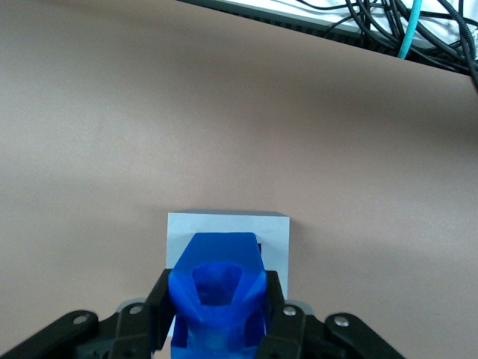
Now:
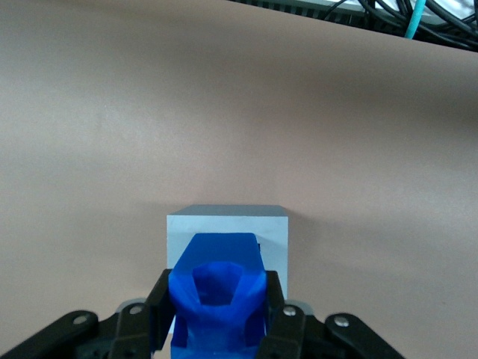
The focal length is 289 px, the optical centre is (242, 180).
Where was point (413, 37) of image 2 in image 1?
[405, 58]
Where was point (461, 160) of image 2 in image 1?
[452, 173]
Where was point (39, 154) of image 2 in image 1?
[36, 152]
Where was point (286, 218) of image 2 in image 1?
[287, 218]
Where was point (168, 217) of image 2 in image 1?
[169, 214]
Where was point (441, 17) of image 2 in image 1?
[430, 41]
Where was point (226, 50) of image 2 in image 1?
[230, 60]
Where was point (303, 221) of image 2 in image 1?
[300, 228]
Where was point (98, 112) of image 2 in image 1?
[100, 113]
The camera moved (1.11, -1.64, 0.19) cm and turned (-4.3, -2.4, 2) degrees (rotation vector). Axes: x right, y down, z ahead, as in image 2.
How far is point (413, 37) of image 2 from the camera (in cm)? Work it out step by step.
In image 1: (405, 58)
Lens distortion: small
Without the rotation = (405, 58) rotated by (4.3, 2.4, -2) degrees = (423, 22)
Parallax in y = 22 - 37 = -15 px
Pixels from centre = 22 - 180 = -158 px
Depth = (focal length · move down - pixels from centre · move ahead) / parallax = (289 · (-1.64) - (-158) · 0.19) / (-15) = (-473.96 - (-30.02)) / (-15) = -443.94 / (-15) = 29.6 cm
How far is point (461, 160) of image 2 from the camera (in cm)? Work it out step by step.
In image 1: (452, 173)
Lens distortion: small
Without the rotation = (452, 173) rotated by (4.3, 2.4, -2) degrees = (472, 143)
Parallax in y = 143 - 160 = -17 px
Pixels from centre = 143 - 180 = -37 px
Depth = (focal length · move down - pixels from centre · move ahead) / parallax = (289 · (-1.64) - (-37) · 0.19) / (-17) = (-473.96 - (-7.03)) / (-17) = -466.93 / (-17) = 27.5 cm
